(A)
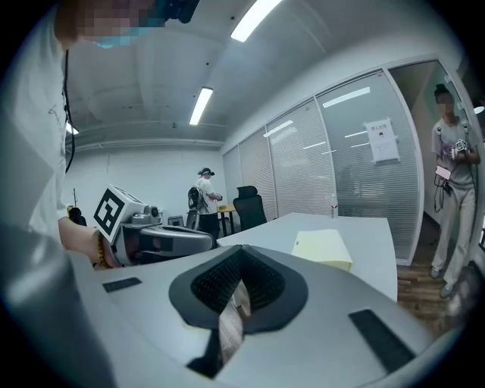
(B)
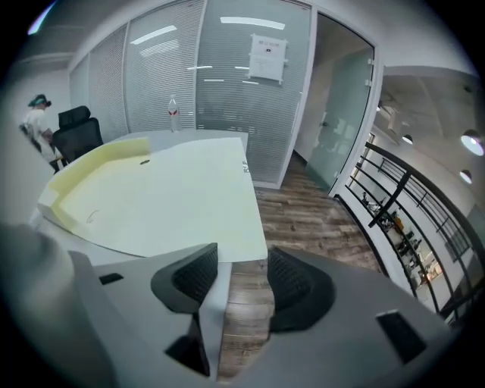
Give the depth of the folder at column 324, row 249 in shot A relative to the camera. The camera is 0.42m from the folder at column 324, row 249 in shot A.
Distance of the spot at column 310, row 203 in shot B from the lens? The depth is 1.40m.
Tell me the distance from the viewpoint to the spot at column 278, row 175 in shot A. Depth: 2.05m.
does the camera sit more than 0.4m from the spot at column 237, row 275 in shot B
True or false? true
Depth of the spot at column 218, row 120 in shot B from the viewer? 1.08m.
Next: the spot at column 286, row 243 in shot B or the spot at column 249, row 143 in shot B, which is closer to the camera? Going with the spot at column 286, row 243 in shot B.
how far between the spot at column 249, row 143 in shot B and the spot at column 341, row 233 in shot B Just about 1.50m.
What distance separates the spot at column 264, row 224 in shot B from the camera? Close to 1.10m.
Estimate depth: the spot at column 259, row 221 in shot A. The spot at column 259, row 221 in shot A sits about 1.57m away.
